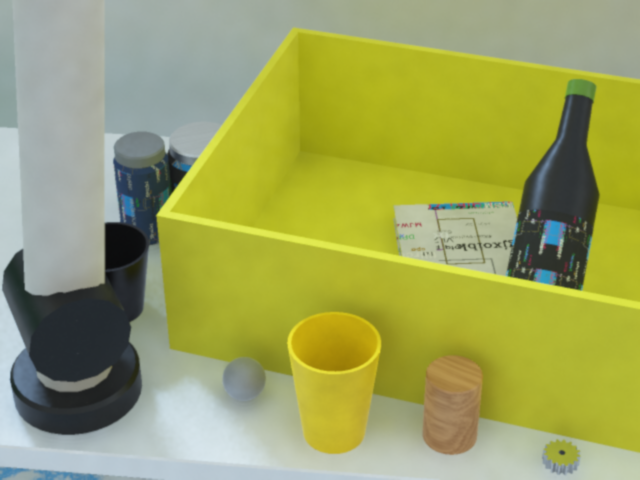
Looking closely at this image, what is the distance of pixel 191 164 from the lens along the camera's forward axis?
1.44m

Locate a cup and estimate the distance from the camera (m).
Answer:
(334,393), 1.163 m

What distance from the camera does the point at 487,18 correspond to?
1675 millimetres

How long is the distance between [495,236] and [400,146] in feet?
0.63

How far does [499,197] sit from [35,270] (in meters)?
0.61

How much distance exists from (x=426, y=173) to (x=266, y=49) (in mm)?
303

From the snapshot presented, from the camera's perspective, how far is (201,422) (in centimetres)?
125.8

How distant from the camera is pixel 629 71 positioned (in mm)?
1698

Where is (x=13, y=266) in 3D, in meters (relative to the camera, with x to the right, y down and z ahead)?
(-0.289, 0.025, 1.227)

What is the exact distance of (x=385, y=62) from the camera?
1522 mm

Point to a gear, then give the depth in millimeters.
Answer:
[561, 457], 1202 millimeters

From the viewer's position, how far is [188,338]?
1.32m

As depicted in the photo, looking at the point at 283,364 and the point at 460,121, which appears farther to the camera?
the point at 460,121

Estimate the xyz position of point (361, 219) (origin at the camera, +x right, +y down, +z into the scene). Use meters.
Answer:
(0.048, -0.024, 1.518)

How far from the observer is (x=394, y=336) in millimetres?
1235

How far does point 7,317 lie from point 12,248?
122 millimetres

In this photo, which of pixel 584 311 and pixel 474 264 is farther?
pixel 474 264

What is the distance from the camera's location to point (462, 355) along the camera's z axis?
4.009ft

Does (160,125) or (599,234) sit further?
(160,125)
